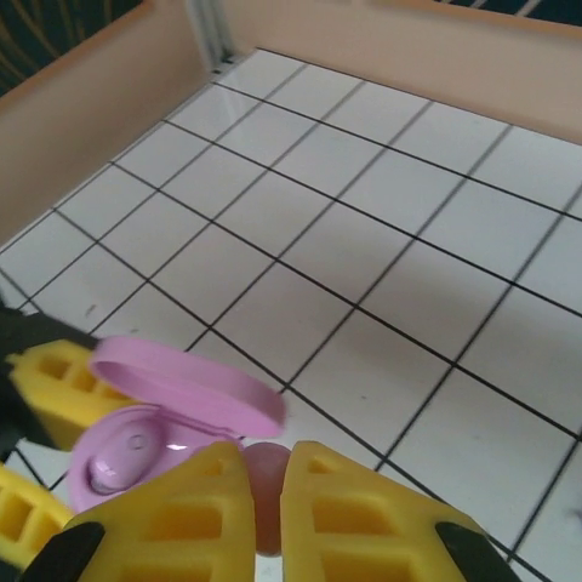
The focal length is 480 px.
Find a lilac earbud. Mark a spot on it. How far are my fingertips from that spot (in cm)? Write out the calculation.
Where the fingertips would meet: at (267, 472), depth ≈ 9.3 cm
Lilac earbud: at (133, 448), depth ≈ 13.8 cm
Ahead = object depth - fingertip depth = 13.8 - 9.3 = 4.5 cm
Right of the fingertips ≈ -3.7 cm
Down from the fingertips ≈ 0.9 cm
Total distance = √(ahead² + right² + down²) = √(4.5² + (-3.7)² + 0.9²) = 5.9 cm
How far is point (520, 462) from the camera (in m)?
0.35
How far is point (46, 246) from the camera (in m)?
0.58
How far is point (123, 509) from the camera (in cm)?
6.7
